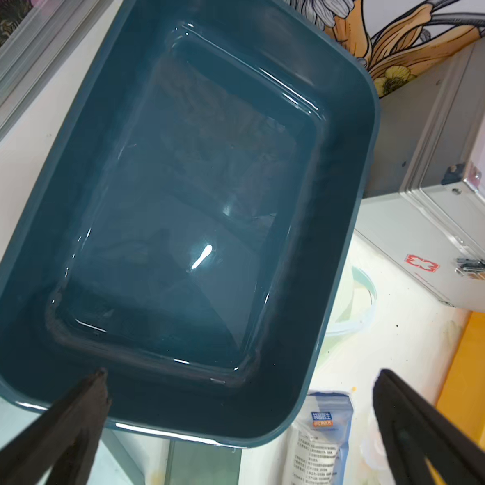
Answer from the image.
[request] Does the blue bin seen at (x=168, y=273) appear somewhere other than left of the photo's centre? Return JSON.
[reply] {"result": "no"}
[request] Suppose the image is cut down the middle and the two halves trade places. Would the part of the blue bin seen at (x=168, y=273) then sit in the right-hand half? Return JSON.
[reply] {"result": "yes"}
